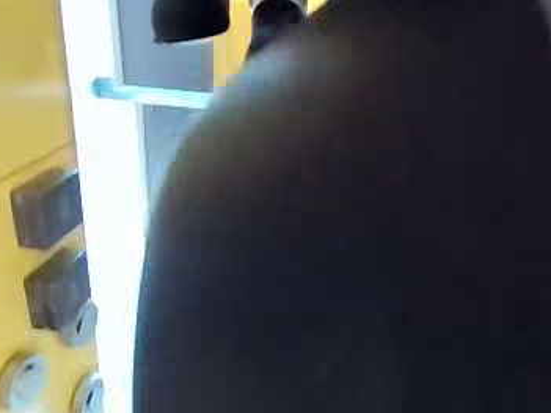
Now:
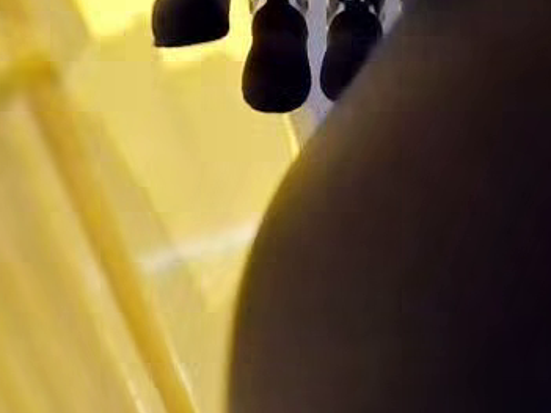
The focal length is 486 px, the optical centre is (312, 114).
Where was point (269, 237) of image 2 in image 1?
on the gripper
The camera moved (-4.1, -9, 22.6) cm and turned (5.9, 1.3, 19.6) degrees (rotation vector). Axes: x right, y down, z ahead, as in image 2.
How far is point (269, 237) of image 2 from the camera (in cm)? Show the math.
Match in image 1: it moves with the camera, so can't triangulate
Depth: about 8.4 cm
